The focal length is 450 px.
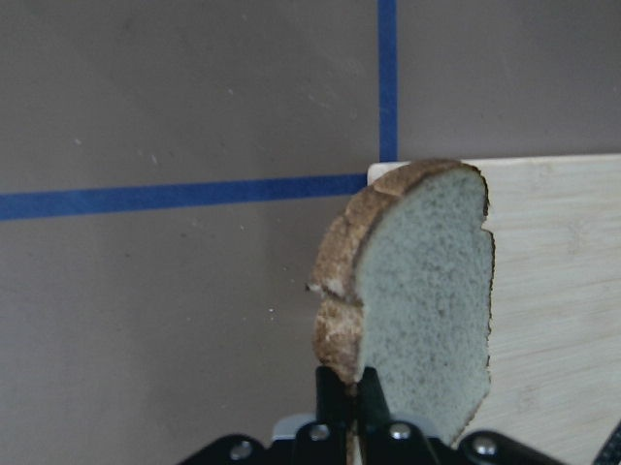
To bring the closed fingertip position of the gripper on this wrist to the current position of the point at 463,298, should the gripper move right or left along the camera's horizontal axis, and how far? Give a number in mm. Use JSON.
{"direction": "right", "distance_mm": 50}

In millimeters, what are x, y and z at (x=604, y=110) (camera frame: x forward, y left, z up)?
(262, -170, 71)

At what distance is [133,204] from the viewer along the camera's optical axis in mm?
184

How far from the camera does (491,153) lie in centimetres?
24.0

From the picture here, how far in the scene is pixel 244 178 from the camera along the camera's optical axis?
0.648 feet

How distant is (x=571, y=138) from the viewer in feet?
0.84

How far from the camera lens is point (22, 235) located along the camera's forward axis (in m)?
0.17

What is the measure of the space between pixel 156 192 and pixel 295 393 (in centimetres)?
11.8

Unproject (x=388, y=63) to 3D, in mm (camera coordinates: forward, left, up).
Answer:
(211, -36, 79)

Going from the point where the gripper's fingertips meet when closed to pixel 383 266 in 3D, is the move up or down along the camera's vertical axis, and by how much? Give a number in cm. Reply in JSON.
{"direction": "up", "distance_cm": 4.7}

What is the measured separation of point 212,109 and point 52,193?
0.07 metres

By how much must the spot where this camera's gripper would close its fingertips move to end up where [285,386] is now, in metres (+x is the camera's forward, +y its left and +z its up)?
(0.062, 0.025, -0.018)

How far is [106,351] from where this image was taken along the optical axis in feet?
0.62

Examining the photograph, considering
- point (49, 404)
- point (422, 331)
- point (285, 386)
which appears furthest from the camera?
point (285, 386)

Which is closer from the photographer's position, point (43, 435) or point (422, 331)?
point (422, 331)

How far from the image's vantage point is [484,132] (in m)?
0.24

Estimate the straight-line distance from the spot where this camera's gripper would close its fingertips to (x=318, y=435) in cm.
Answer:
5.1

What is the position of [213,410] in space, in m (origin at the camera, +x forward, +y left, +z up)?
(0.212, 0.046, -0.083)

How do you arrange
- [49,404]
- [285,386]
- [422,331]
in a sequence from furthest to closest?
[285,386] → [49,404] → [422,331]

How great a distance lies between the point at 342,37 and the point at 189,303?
0.14 metres

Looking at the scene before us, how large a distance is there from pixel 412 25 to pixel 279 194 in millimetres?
101

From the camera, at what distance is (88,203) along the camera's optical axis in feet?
0.59

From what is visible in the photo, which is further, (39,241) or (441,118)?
(441,118)

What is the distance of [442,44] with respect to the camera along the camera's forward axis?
21.9 centimetres

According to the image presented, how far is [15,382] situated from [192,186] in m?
0.11

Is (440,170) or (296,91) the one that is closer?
(440,170)

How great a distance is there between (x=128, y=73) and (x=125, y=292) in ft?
0.29
